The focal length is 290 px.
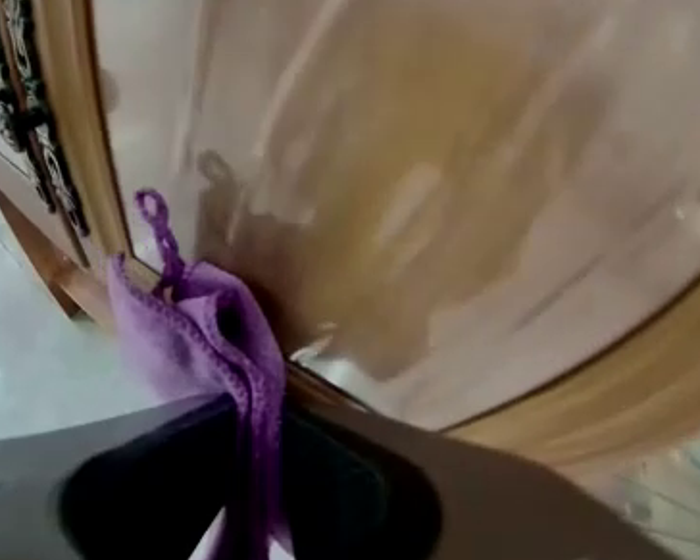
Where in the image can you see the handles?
(24,127)

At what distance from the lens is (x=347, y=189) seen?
0.07 meters

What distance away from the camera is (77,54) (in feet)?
0.16

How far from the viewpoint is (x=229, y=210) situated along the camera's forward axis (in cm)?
8.6

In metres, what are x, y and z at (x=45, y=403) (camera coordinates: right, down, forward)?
(-0.559, 0.269, 0.346)

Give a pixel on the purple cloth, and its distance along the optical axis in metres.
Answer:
(216,358), 0.095 metres

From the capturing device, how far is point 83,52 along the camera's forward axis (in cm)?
5.0

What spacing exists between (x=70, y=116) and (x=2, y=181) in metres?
0.23

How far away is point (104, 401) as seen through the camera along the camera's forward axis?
419 millimetres

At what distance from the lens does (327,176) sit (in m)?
0.07

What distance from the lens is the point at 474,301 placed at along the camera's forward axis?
8.6cm

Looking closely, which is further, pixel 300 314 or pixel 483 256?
pixel 300 314

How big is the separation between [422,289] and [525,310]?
0.100ft

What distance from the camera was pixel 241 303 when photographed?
0.10 meters

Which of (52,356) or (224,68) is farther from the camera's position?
(52,356)

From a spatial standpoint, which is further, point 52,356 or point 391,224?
point 52,356

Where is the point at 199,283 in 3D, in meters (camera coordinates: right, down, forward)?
(-0.057, 0.002, 0.102)

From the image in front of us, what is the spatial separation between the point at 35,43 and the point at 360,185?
0.13 metres

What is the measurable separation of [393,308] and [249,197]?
57mm
